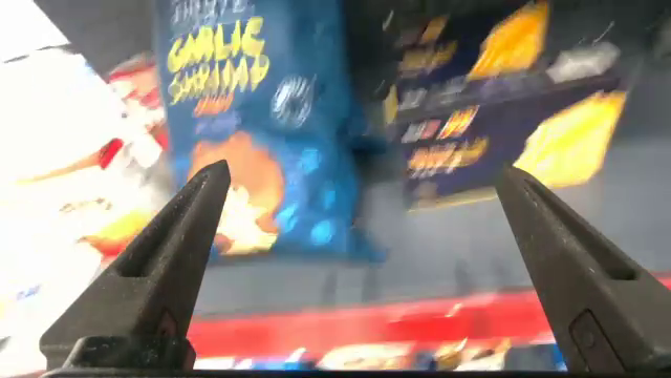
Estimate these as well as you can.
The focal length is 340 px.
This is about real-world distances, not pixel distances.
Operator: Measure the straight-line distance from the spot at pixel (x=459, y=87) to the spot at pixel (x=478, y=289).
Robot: About 15.7 cm apart.
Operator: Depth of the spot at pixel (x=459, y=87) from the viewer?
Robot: Roughly 26.6 cm.
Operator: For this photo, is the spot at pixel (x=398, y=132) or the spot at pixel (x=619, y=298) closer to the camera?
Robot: The spot at pixel (x=619, y=298).
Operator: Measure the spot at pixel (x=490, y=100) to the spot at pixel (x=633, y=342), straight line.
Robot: Roughly 21.5 cm.
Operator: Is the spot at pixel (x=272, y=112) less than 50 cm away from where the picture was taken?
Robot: Yes
